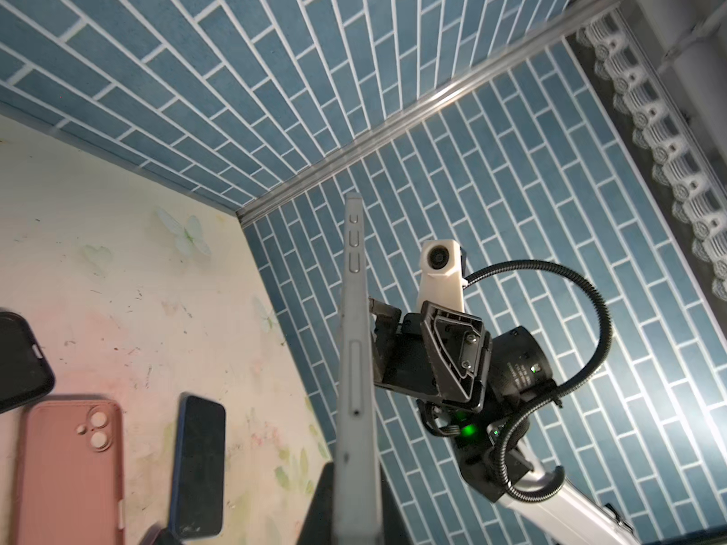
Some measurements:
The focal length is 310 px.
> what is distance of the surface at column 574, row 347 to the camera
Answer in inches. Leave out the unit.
26.2
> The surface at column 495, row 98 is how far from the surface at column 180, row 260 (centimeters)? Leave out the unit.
73.2
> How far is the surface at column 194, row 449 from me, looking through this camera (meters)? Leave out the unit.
0.349
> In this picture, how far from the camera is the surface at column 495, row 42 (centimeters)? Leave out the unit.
68.0
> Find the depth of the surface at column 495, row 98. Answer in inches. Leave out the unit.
28.9
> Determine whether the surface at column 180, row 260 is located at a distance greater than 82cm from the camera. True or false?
false
